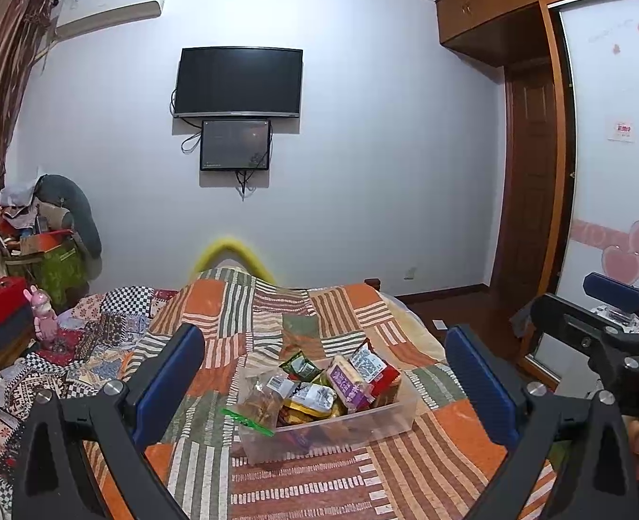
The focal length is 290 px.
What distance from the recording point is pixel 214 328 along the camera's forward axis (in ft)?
2.54

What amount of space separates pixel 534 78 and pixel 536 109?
0.885ft

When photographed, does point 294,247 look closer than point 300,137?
No

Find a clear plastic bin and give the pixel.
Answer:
[373, 424]

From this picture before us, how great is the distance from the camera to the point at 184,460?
12.43 inches

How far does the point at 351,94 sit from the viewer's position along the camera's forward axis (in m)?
1.61

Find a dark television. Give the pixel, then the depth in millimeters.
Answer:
(238, 80), 1363 millimeters

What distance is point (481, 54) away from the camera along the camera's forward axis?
5.306 feet

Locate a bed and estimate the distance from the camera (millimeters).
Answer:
(278, 315), 821 millimeters

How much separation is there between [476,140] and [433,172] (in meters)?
0.53

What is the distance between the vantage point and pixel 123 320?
924 mm

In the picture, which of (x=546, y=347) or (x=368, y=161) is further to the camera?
(x=368, y=161)

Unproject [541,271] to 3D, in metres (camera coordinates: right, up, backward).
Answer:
(1.635, -0.111, -1.700)

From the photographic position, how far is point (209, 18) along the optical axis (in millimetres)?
1232

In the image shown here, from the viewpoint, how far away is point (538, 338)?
1.19m

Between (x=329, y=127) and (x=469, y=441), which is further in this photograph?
(x=329, y=127)

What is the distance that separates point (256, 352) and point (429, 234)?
1.75m

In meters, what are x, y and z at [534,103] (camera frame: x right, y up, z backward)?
(1.657, 1.186, -1.552)

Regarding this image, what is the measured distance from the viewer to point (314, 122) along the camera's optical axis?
1.61 meters

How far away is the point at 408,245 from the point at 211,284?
1500 mm
